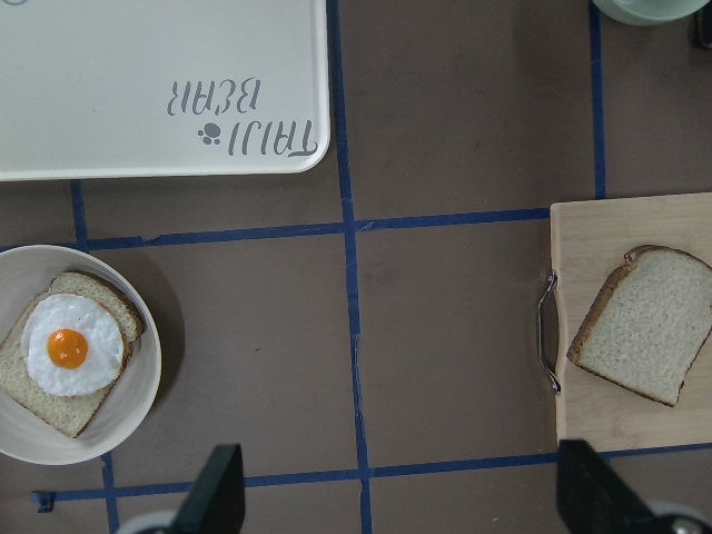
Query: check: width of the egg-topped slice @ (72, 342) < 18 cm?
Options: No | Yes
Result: Yes
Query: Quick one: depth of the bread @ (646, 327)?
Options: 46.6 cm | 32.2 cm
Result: 46.6 cm
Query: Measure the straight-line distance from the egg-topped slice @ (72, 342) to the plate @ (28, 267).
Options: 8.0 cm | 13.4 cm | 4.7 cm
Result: 8.0 cm
